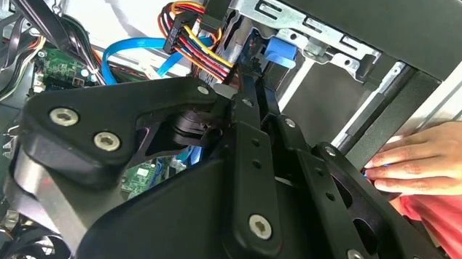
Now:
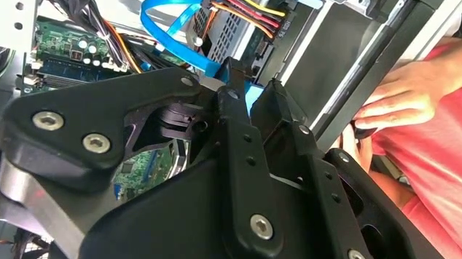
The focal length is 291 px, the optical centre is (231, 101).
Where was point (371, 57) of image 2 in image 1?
[360, 127]
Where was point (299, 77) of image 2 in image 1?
hidden
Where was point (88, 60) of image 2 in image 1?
hidden
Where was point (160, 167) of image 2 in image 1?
hidden
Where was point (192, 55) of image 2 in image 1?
hidden
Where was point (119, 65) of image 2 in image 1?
hidden
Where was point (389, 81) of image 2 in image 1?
[415, 143]
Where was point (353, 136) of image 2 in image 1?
hidden
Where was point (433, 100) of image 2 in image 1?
out of view
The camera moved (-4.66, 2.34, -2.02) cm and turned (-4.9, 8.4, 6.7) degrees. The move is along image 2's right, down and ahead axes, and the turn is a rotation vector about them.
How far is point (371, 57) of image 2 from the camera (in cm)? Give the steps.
Match in image 1: (360, 127)
Lens distortion: small
Without the rotation = (360, 127) rotated by (4.9, -8.4, -6.7) degrees = (312, 89)
Parallax in x = 312 − 371 = -59 px
Pixels from centre = 312 − 231 = 81 px
Depth = (focal length × move right − pixels from centre × move ahead) / parallax = (291 × (-4.66) − 81 × (-2.02)) / (-59) = (-1356.06 − (-163.62)) / (-59) = -1192.44 / (-59) = 20.2 cm
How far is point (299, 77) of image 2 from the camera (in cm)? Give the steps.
Match in image 1: hidden, so can't triangulate
Depth by eye ≈ 28.5 cm
